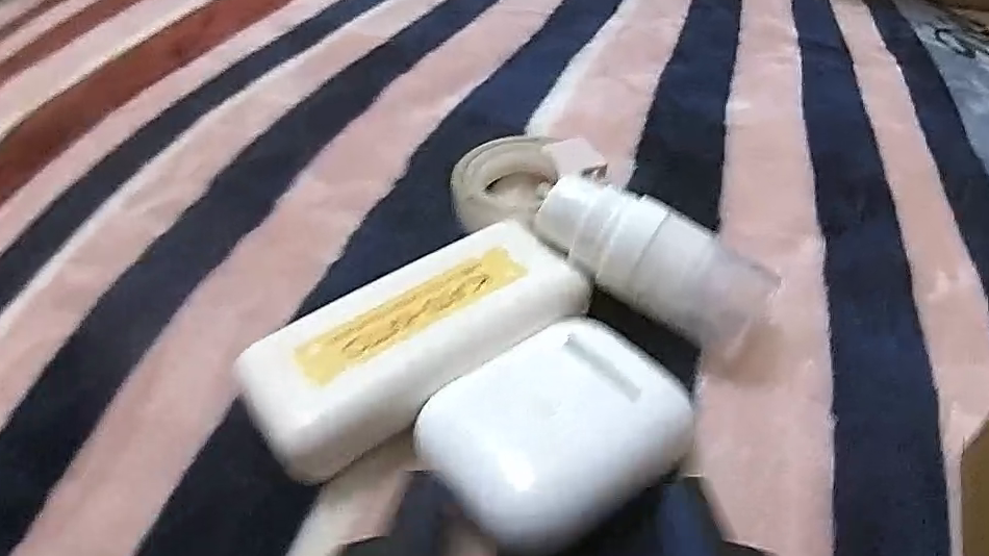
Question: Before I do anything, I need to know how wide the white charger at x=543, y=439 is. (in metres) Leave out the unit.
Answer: 0.050

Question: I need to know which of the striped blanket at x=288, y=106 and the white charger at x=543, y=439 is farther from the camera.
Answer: striped blanket

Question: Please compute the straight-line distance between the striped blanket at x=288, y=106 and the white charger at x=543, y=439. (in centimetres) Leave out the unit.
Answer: 19.8

